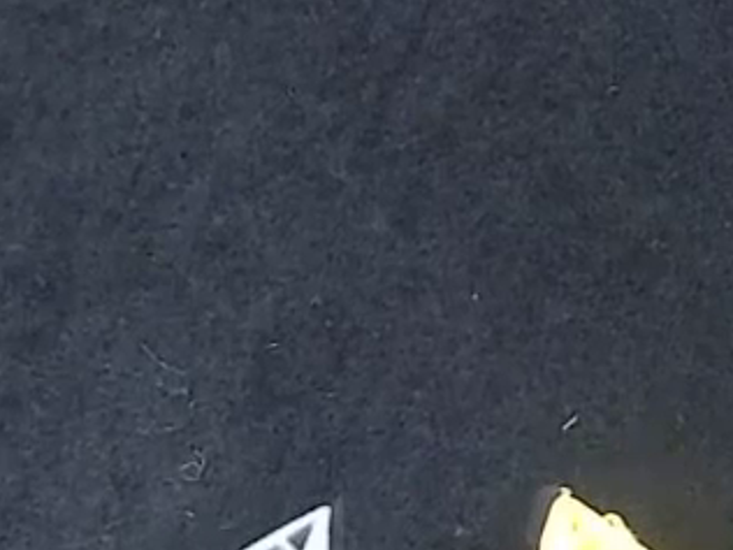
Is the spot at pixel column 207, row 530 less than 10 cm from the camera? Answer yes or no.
no
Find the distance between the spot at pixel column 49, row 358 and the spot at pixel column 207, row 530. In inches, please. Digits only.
1.5
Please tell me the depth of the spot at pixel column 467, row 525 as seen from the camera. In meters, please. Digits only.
0.167
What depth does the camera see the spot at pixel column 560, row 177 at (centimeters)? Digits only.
19.5
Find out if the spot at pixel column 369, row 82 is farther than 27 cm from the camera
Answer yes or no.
no
